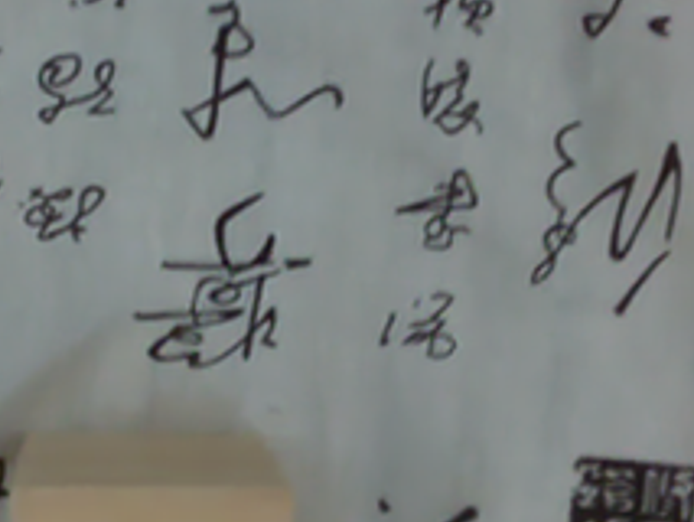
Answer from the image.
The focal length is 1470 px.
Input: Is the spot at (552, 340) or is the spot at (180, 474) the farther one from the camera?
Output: The spot at (552, 340)
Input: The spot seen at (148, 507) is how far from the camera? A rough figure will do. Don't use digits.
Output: Thirty-two centimetres
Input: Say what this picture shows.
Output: It shows a pale surface with flowing dark calligraphy, a tan object at the bottom left and a dark patterned square at the bottom right.
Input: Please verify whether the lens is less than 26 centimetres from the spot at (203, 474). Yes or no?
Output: No
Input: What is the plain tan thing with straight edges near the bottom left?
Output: It looks like a plain block or box, cut off by the bottom of the picture.
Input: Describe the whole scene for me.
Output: A pale grey-blue surface is covered with columns of dark, brush-like handwriting in large and small characters. A plain tan object sits at the lower left, and a dark square with pale markings is at the lower right corner.
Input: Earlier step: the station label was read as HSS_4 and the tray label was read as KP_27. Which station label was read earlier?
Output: The station label was read as HSS_4.
